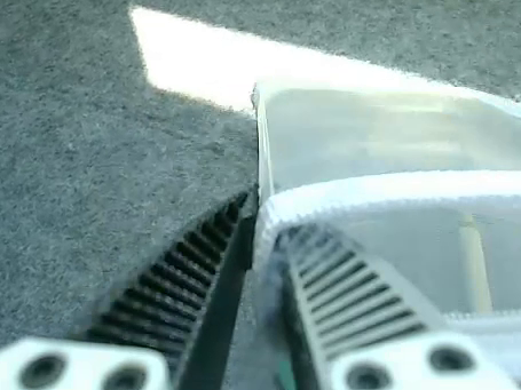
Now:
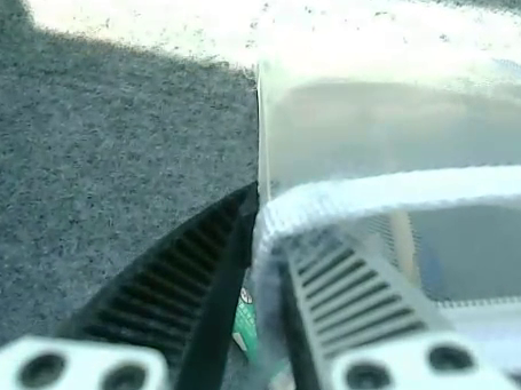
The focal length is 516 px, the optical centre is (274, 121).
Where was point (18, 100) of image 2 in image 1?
[119, 137]
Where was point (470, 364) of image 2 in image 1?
on the gripper
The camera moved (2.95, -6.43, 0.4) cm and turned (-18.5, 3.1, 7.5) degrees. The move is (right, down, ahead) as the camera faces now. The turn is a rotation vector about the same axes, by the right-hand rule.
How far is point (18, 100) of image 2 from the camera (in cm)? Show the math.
Match in image 1: (119, 137)
Lens distortion: small
Without the rotation = (119, 137) rotated by (18.5, -3.1, -7.5) degrees = (74, -11)
Shift in y = -11 - 100 = -111 px
Pixels from centre = -11 - 121 = -132 px
Depth = (focal length · move down - pixels from centre · move ahead) / shift = (516 · (-6.43) - (-132) · 0.4) / (-111) = (-3317.88 - (-52.8)) / (-111) = -3265.08 / (-111) = 29.4 cm
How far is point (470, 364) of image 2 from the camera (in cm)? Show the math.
Match in image 1: it moves with the camera, so can't triangulate
Depth ≈ 7.5 cm
